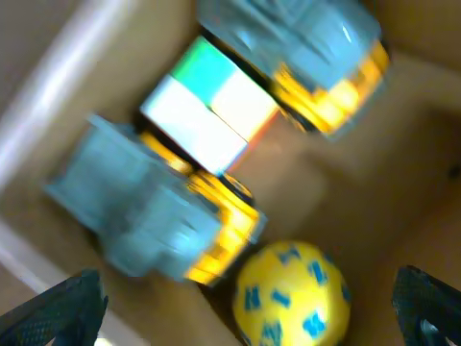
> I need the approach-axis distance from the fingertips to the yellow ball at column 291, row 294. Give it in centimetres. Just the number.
4.2
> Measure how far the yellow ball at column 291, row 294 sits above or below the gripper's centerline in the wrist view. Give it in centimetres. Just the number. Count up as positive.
-5.0
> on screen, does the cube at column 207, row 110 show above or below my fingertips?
Above.
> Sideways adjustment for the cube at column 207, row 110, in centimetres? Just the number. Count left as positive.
2.2
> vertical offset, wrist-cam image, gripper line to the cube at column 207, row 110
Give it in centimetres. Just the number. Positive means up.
3.1
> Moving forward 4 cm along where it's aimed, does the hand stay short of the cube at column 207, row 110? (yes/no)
Yes.
